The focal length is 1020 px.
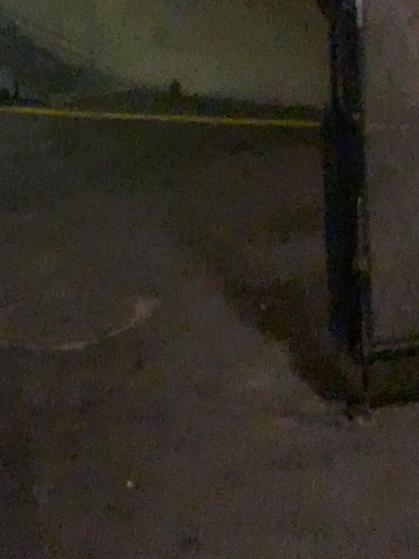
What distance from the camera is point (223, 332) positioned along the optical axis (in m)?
4.24

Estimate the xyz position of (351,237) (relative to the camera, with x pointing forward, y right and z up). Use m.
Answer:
(3.31, 0.46, 0.14)

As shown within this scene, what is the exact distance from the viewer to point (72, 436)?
135 inches

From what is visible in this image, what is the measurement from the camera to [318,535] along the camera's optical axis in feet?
9.09

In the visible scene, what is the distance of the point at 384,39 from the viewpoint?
317 cm

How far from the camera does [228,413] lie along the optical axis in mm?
3552

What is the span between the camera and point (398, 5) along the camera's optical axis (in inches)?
124

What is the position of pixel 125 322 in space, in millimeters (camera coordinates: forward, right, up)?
(4416, -368, -188)

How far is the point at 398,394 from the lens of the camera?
355 centimetres

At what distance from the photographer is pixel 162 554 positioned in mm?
2717

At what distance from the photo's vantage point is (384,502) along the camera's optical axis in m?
2.92
